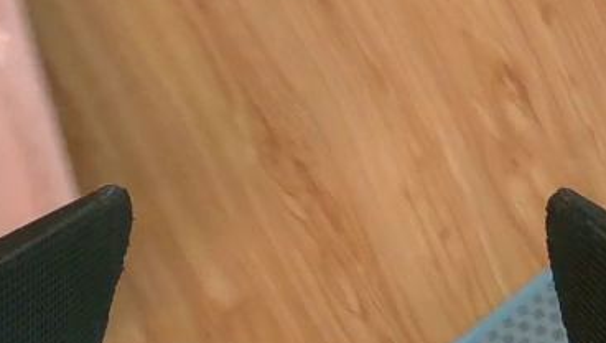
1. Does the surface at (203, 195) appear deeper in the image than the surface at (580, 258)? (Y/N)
Y.
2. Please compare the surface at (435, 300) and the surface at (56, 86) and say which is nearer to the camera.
The surface at (56, 86).
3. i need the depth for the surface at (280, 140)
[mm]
439 mm.
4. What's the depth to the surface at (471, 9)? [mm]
503 mm.
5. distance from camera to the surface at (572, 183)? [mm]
524 mm.
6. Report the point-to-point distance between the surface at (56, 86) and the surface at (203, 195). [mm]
100 mm.
